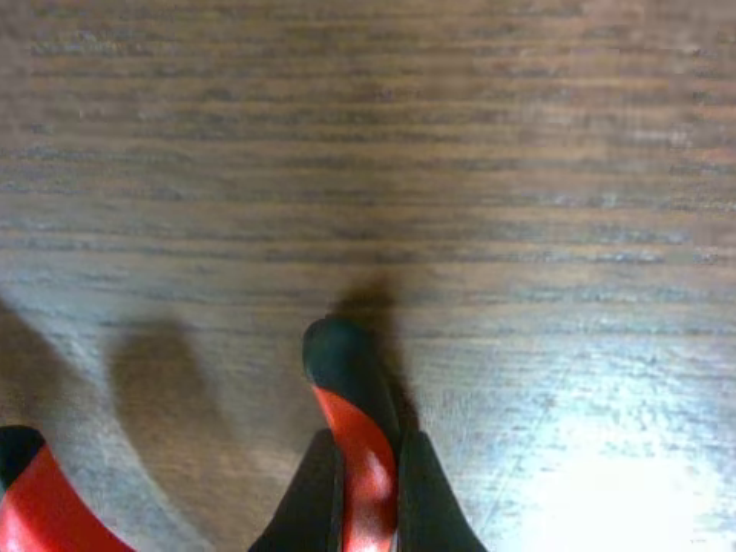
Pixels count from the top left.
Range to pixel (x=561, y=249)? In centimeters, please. 8.7 centimeters
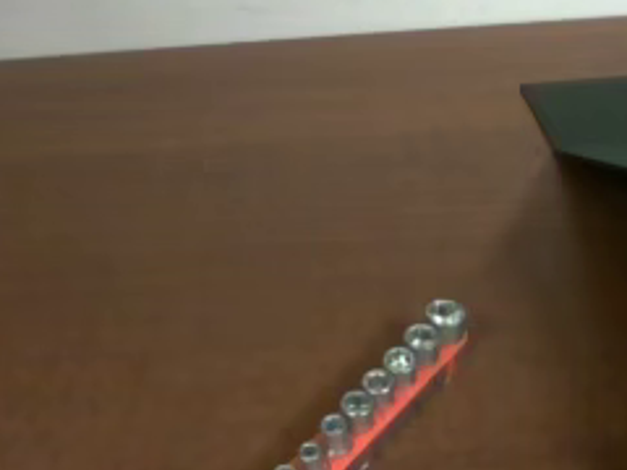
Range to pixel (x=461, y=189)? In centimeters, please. 44.7 centimeters
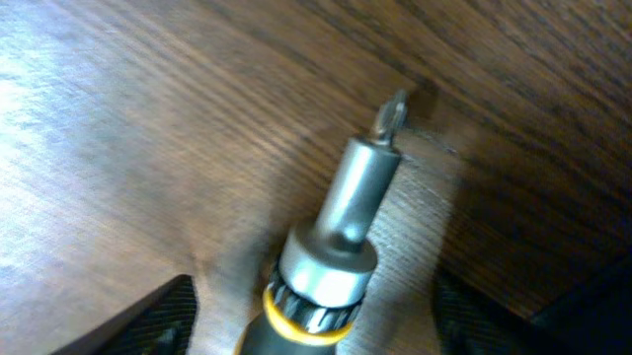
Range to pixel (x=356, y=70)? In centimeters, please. 7.4 centimeters
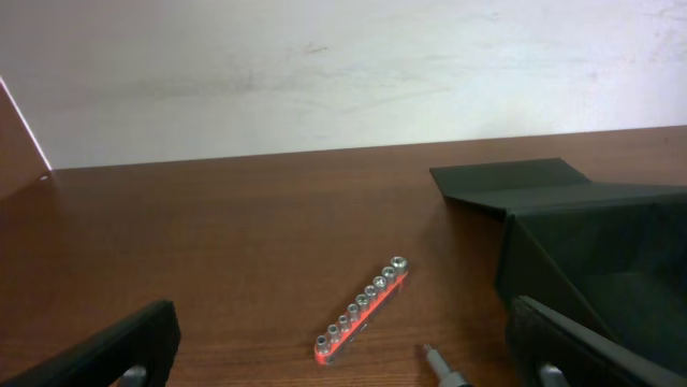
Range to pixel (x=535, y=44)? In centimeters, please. 54.2 centimeters
